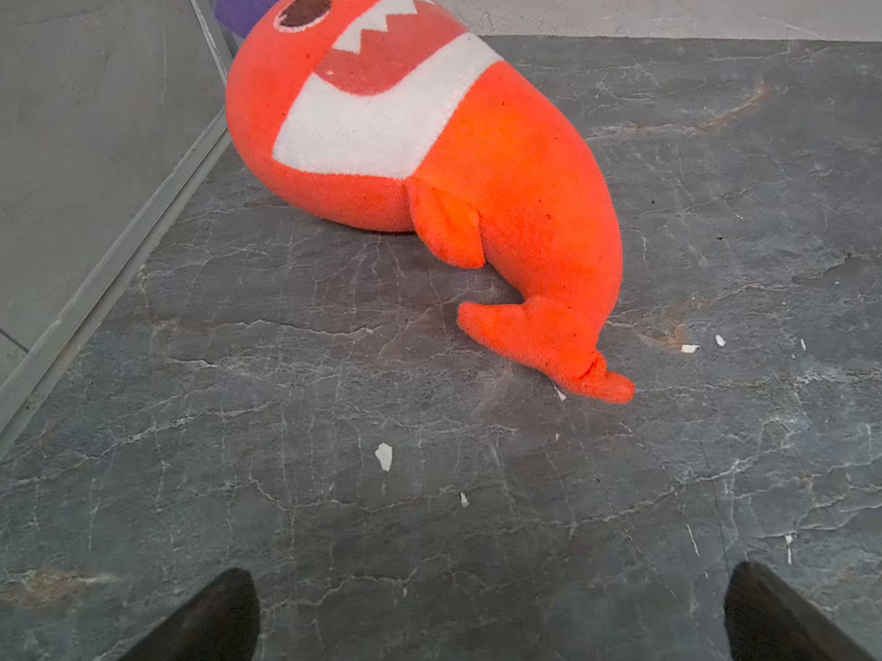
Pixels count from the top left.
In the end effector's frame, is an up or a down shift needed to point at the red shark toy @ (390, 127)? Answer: up
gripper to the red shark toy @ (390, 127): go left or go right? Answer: left
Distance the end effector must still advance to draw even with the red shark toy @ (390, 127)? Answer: approx. 0.133 metres
